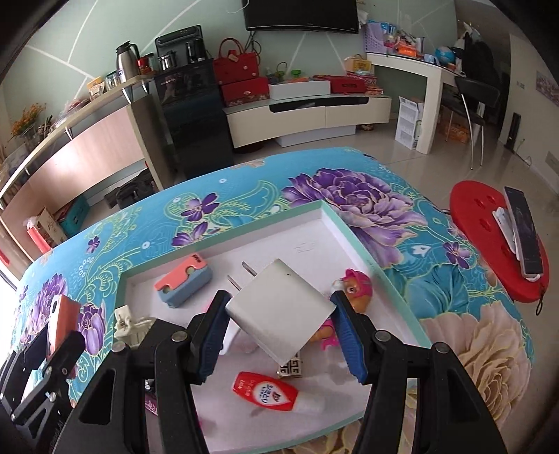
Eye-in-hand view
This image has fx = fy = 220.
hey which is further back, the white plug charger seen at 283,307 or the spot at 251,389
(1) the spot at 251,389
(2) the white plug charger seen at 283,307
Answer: (1)
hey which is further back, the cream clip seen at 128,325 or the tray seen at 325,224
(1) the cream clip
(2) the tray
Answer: (2)
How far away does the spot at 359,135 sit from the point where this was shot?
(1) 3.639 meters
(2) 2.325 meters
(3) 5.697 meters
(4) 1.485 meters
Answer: (4)
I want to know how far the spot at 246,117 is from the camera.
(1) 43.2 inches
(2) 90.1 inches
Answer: (1)
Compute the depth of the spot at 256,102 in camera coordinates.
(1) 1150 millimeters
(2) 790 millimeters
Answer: (1)
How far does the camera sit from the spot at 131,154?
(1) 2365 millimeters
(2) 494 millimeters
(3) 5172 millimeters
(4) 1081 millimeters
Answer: (4)
